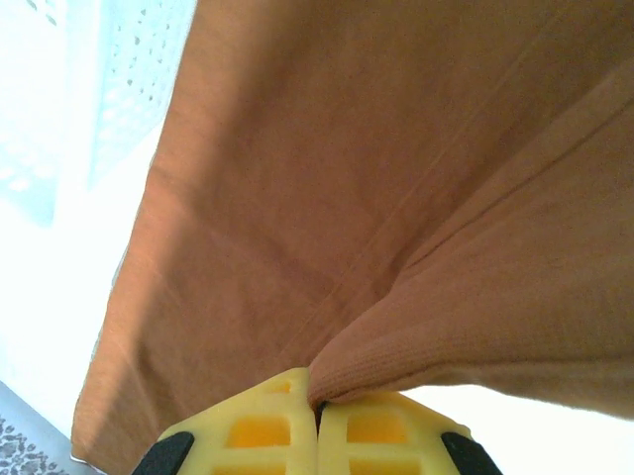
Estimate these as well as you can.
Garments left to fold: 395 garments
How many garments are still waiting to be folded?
There are 395 garments left to fold.
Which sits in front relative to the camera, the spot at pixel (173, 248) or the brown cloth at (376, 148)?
brown cloth at (376, 148)
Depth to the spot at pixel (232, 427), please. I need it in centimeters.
6.8
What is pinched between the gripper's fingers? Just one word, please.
Cloth
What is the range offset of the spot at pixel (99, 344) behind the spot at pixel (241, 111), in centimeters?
26.6
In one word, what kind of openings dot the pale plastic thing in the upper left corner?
Holes
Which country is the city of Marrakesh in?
Morocco
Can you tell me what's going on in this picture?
A gripper with yellow fingers is pinching a piece of brown cloth, with a pale perforated plastic object in the upper left and a patterned surface in the lower left corner.
